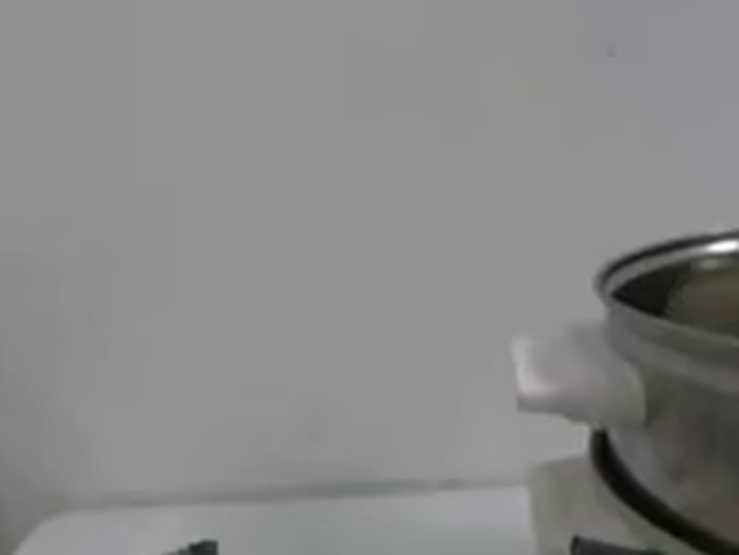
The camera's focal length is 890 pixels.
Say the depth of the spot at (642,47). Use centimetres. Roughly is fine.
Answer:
63
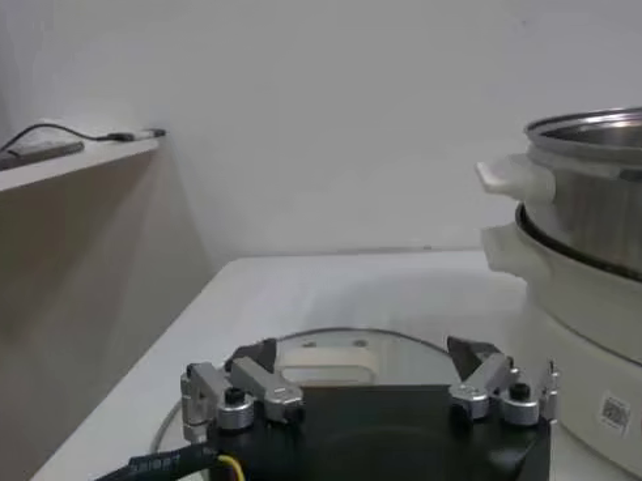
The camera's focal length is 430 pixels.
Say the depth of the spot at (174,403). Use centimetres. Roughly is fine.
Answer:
41
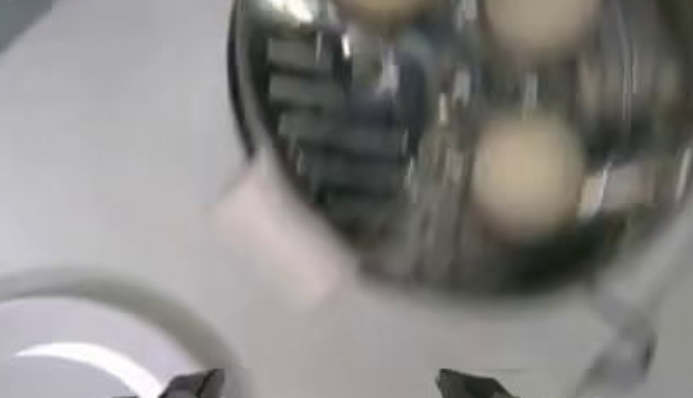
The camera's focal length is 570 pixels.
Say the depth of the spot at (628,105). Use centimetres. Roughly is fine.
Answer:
40
